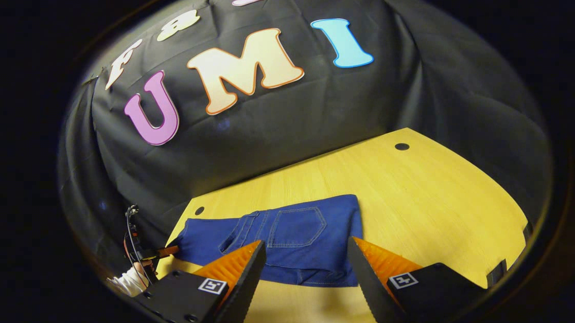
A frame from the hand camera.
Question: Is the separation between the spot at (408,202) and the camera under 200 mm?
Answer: No.

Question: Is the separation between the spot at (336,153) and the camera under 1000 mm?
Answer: Yes.

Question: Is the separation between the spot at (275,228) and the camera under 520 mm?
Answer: Yes.

